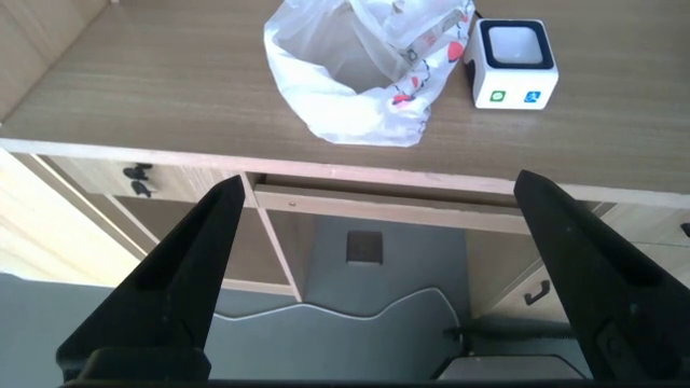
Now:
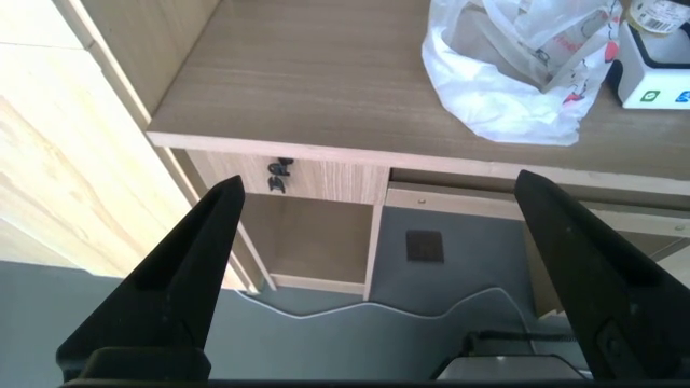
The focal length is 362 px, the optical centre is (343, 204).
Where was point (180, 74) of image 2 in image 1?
[45, 80]
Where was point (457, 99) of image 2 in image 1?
[296, 101]
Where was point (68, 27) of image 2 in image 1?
out of view
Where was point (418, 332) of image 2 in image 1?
[350, 333]
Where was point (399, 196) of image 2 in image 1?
[269, 199]
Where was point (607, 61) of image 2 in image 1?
[451, 61]
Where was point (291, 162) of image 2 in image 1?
[150, 166]
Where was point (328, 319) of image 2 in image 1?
[261, 321]
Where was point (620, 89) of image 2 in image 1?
[474, 89]
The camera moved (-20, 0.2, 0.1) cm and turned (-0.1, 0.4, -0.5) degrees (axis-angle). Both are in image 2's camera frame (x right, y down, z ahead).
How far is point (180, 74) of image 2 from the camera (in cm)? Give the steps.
Same point in image 1: (45, 80)
Lens distortion: small
Corrected for the turn = (45, 80) rotated by (0.1, -0.4, 0.5) degrees = (42, 76)
Disparity in x = 42 − 180 = -138 px
Pixels from centre = 42 − 343 = -301 px
Depth = (focal length × move right − pixels from centre × move ahead) ÷ disparity = (362 × (-20) − (-301) × 0.1) ÷ (-138) = (-7240 − (-30.1)) ÷ (-138) = -7209.9 ÷ (-138) = 52.2 cm
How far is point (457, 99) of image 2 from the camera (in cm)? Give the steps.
Same point in image 1: (296, 101)
Lens distortion: small
Corrected for the turn = (296, 101) rotated by (0.1, -0.4, 0.5) degrees = (294, 100)
Disparity in x = 294 − 457 = -163 px
Pixels from centre = 294 − 343 = -49 px
Depth = (focal length × move right − pixels from centre × move ahead) ÷ disparity = (362 × (-20) − (-49) × 0.1) ÷ (-163) = (-7240 − (-4.9)) ÷ (-163) = -7235.1 ÷ (-163) = 44.4 cm
